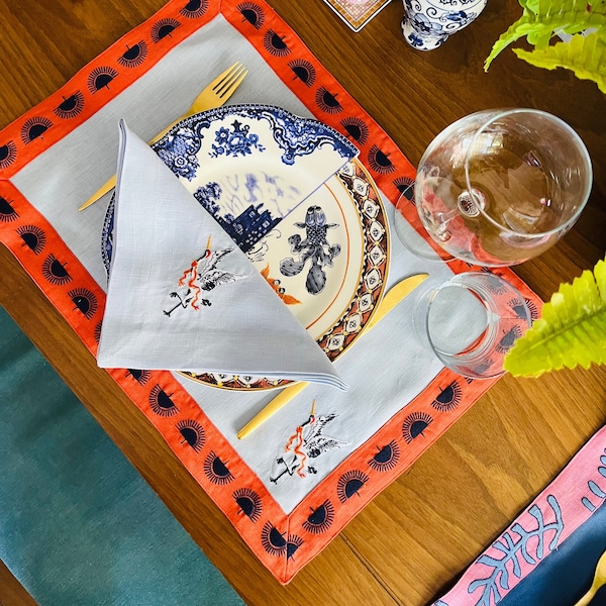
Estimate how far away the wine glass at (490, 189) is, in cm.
47.6
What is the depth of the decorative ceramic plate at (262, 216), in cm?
56.0
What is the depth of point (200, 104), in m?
0.59
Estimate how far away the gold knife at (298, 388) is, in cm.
56.7
